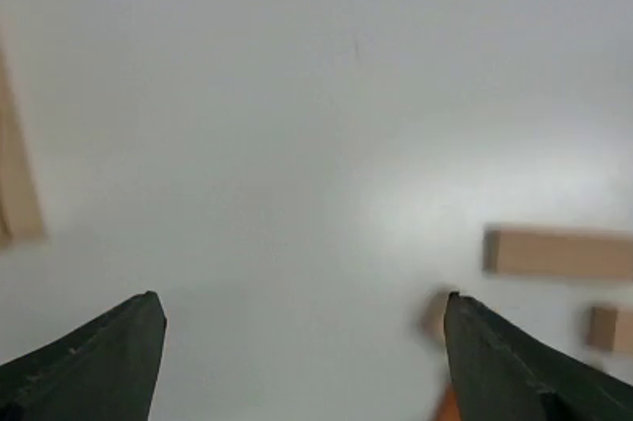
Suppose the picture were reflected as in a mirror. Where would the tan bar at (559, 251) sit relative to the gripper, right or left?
left
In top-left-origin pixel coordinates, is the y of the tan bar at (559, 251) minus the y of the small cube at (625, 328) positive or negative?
negative
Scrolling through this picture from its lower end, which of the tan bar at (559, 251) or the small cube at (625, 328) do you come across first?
the small cube
